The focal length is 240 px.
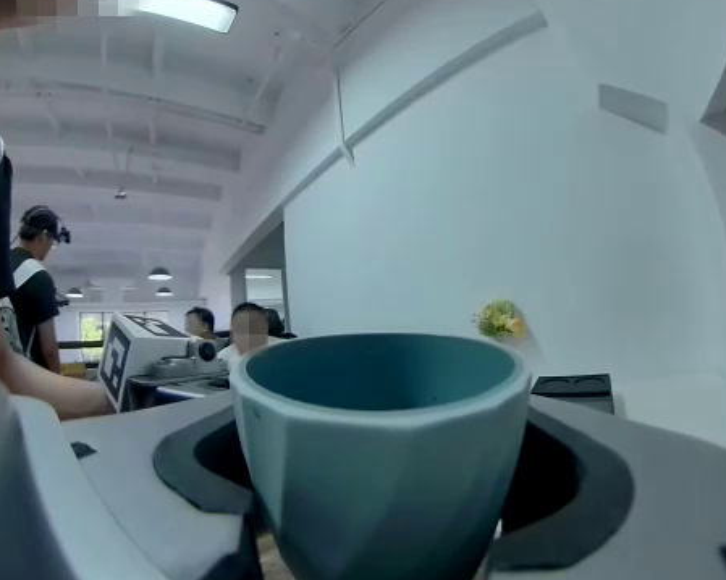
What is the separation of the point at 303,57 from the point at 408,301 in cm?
252.5

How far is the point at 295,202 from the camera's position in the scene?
2001mm

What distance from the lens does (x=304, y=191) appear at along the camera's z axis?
1867 millimetres

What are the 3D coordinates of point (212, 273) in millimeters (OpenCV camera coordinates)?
(-3422, -307, 5156)

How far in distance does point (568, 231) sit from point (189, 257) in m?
6.919

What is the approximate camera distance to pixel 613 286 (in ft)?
1.676

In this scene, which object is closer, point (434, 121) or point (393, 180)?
point (434, 121)

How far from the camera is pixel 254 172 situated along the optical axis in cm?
276.5

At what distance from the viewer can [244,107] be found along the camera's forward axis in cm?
220.9

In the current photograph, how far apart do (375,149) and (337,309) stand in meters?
1.001

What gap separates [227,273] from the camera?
4912 millimetres

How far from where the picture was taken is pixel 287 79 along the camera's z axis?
2.021m

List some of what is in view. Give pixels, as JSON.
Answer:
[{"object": "teal cup", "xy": [382, 479]}]

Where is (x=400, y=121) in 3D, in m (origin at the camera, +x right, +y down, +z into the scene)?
(0.184, -0.887, 1.099)

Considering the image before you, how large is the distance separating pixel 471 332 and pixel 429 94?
1.134 meters

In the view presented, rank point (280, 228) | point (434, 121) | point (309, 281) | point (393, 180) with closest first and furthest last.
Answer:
point (434, 121), point (393, 180), point (309, 281), point (280, 228)

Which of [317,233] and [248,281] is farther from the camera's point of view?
[248,281]

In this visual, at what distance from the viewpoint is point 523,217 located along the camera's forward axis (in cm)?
71.4
